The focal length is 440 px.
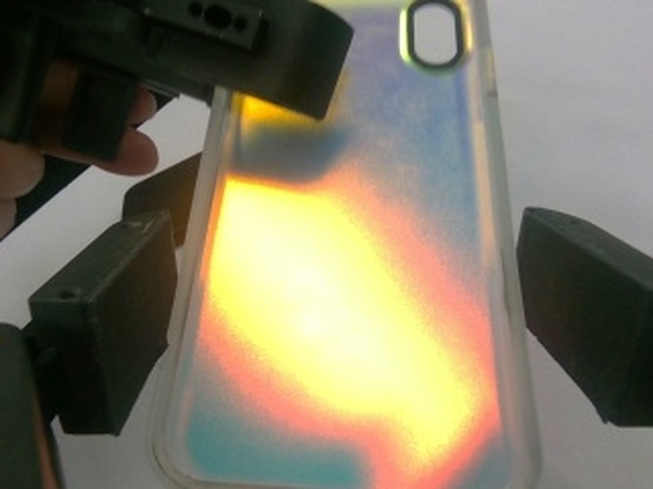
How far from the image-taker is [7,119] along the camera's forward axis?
0.119 m

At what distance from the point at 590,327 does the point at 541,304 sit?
12 millimetres

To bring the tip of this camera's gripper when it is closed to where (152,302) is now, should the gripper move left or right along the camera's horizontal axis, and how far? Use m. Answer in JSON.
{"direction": "left", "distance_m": 0.038}

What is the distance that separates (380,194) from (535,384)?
0.100 meters

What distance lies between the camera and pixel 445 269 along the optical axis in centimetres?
9.1

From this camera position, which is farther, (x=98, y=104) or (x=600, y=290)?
(x=98, y=104)

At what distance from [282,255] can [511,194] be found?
153mm

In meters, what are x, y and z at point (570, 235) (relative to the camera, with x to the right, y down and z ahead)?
(0.044, -0.002, 0.082)

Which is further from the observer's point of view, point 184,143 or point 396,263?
point 184,143

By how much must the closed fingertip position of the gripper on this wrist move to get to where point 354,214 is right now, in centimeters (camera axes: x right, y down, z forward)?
(0.1, -1.5, -1.5)

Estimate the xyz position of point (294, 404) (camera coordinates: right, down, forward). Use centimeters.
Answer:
(-0.6, 3.0, 8.1)

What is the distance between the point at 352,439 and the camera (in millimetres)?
80

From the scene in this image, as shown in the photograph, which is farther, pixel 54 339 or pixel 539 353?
pixel 539 353

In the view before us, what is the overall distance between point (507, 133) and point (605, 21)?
0.105 metres

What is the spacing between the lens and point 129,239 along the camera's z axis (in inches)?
3.18

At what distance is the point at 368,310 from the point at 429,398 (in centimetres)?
2.0

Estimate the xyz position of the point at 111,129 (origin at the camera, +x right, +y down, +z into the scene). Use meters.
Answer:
(-0.076, -0.041, 0.153)

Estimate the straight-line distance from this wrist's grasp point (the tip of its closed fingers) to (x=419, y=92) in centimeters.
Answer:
5.1

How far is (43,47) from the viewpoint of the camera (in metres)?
0.120

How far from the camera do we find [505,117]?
0.244m

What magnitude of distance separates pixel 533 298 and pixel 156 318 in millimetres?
76

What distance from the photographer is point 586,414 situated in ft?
0.471

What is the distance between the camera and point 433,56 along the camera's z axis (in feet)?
0.397

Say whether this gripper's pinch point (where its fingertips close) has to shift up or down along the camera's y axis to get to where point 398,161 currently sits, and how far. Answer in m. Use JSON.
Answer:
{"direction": "up", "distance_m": 0.028}

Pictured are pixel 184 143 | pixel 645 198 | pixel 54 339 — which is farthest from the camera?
pixel 184 143

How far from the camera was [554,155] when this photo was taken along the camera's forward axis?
21.5 cm

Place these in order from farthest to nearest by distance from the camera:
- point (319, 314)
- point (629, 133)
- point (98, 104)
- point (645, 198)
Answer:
point (629, 133) → point (645, 198) → point (98, 104) → point (319, 314)
